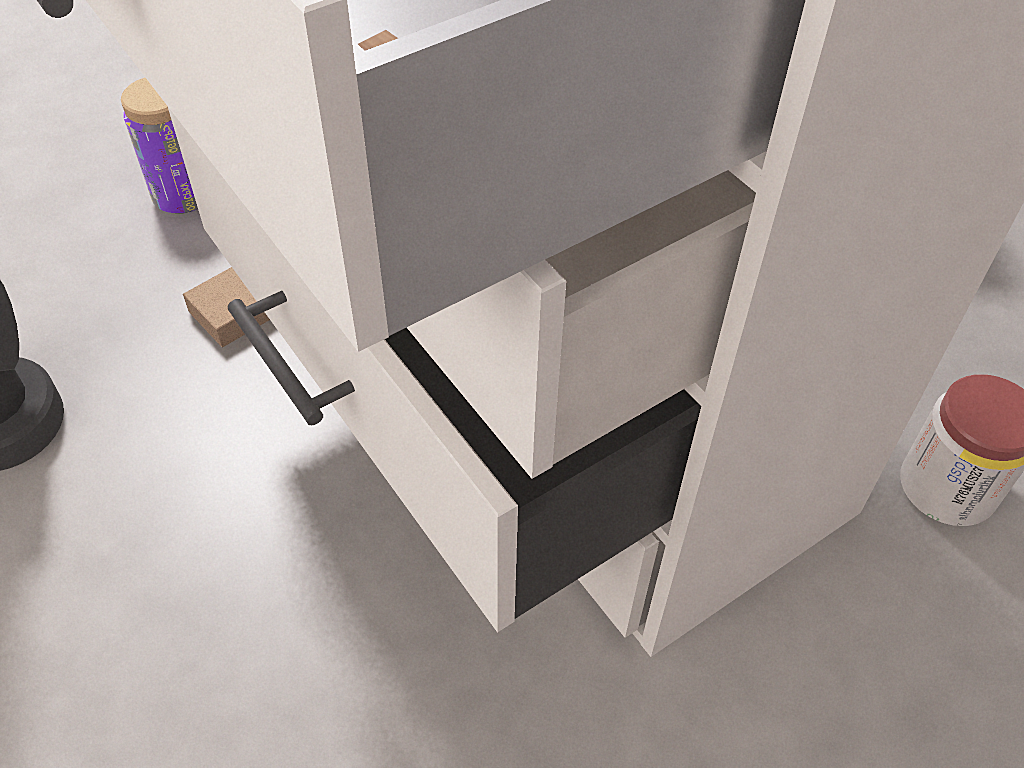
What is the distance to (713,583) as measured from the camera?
73.5cm

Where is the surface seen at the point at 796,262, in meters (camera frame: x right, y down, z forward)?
(0.127, -0.054, 0.468)

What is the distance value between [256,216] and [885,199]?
280 millimetres

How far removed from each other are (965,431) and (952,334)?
126 mm

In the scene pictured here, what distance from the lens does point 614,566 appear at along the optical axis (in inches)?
28.24

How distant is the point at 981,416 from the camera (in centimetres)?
77.6

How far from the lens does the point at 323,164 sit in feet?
0.974

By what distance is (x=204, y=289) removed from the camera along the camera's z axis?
0.955 metres

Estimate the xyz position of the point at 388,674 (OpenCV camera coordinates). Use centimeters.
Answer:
(-8.9, 21.0, 75.9)

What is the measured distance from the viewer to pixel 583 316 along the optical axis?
43.2 cm

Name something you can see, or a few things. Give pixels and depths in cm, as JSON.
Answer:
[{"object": "jar", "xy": [157, 148], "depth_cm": 98.2}]

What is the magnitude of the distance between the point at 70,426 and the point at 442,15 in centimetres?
57.3

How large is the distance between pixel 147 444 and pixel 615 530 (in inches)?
17.90

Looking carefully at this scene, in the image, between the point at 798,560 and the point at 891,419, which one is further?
the point at 798,560

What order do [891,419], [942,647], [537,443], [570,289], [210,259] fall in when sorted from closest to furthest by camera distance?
1. [537,443]
2. [570,289]
3. [891,419]
4. [942,647]
5. [210,259]

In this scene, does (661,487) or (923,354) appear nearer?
(661,487)

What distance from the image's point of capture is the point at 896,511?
84.9 centimetres

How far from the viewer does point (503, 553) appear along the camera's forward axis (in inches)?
21.21
